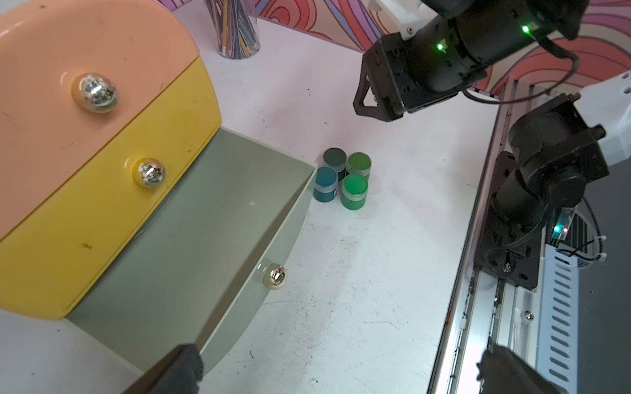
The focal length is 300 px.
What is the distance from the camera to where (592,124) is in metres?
0.26

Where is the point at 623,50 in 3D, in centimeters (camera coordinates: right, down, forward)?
(53.0, -23.5, 47.5)

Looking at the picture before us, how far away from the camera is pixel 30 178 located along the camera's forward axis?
7.50 inches

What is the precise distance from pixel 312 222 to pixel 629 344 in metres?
0.37

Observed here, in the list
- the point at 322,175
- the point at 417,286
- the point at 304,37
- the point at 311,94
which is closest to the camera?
the point at 417,286

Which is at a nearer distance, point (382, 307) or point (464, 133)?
point (382, 307)

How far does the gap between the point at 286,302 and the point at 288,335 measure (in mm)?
31

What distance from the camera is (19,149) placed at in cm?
18.2

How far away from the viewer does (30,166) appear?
0.620 ft

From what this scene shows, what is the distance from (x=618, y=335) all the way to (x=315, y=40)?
635 mm

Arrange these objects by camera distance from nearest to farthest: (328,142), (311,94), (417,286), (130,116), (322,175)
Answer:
(130,116)
(417,286)
(322,175)
(328,142)
(311,94)

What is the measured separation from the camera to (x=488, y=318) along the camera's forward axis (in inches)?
12.59

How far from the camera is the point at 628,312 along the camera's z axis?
0.32 meters

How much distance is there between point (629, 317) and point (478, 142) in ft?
0.89

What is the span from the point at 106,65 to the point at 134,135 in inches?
2.01

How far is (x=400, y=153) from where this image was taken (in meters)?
0.45

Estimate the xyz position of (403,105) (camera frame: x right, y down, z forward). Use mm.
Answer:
(81, -78, 269)

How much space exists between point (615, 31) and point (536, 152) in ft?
1.31

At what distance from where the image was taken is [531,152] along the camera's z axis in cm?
29.2

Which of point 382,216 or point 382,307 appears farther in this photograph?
point 382,216

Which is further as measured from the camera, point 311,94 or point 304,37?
point 304,37

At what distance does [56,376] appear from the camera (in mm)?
304

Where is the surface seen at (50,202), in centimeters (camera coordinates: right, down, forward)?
(-16.5, 0.3, 20.5)
